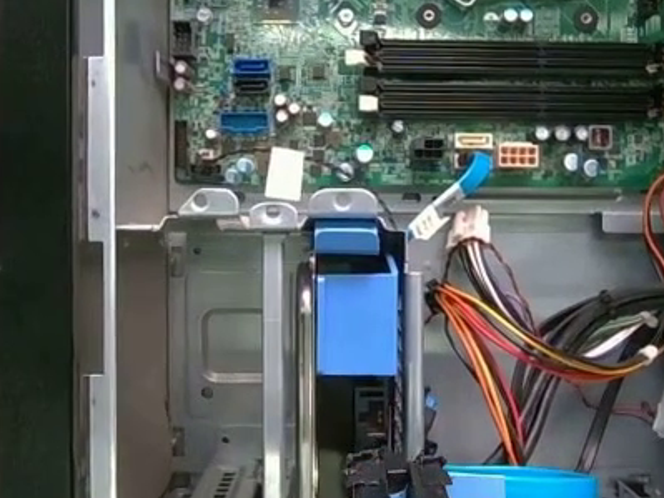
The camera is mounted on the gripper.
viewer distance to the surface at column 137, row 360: 268 mm
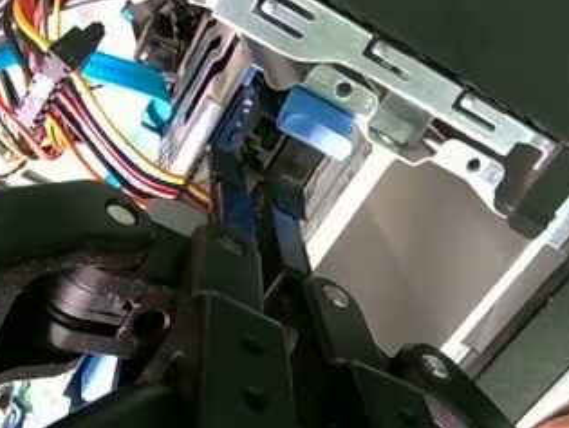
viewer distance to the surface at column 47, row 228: 95 mm
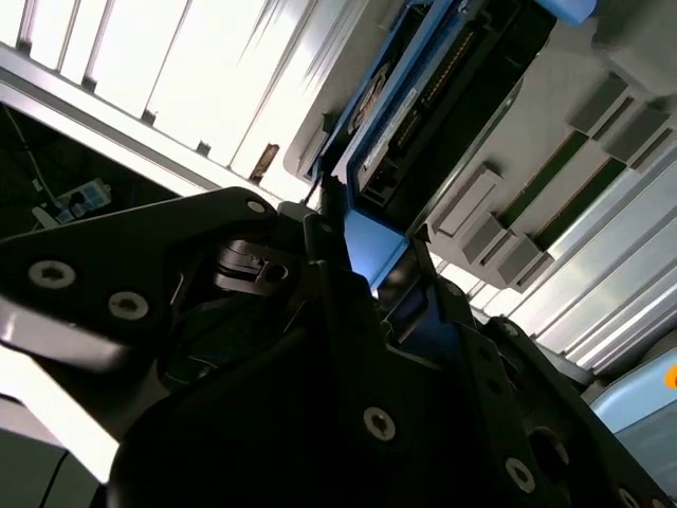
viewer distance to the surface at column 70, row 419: 61 mm
